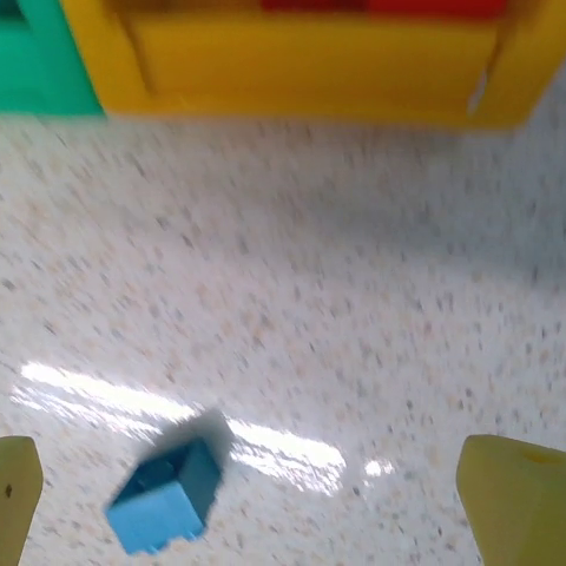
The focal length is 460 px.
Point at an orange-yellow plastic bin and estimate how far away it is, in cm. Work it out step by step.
Pixel: (159, 56)
Opposite edges: (85, 63), (560, 63)
Size in the image = 560 − 85 = 475 px
Actual size ≈ 11.8 cm
Distance = focal length × actual size / size in the image = 460 × 11.8 / 475 = 11.4 cm
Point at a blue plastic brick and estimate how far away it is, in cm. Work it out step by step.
Pixel: (162, 506)
Opposite edges: (113, 528), (220, 475)
Size in the image = √((220 − 113)² + (528 − 475)²) = 119 px
Actual size ≈ 4.3 cm
Distance = focal length × actual size / size in the image = 460 × 4.3 / 119 = 16.6 cm
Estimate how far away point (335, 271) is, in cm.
16.7
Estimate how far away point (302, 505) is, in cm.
18.2
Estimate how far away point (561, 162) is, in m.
0.151
